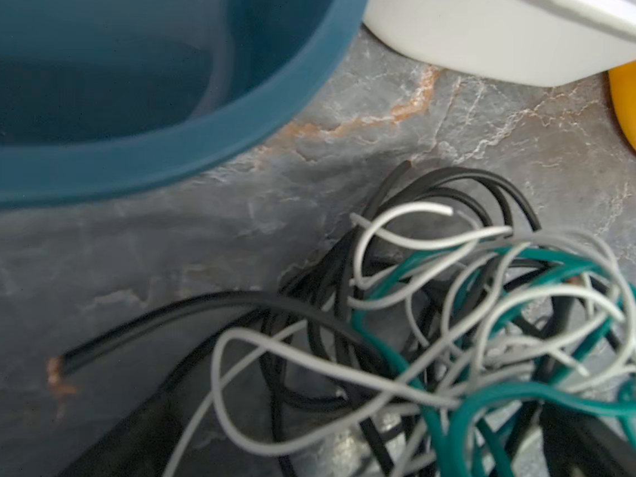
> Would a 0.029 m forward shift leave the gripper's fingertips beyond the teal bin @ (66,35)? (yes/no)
no
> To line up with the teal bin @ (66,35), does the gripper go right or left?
left
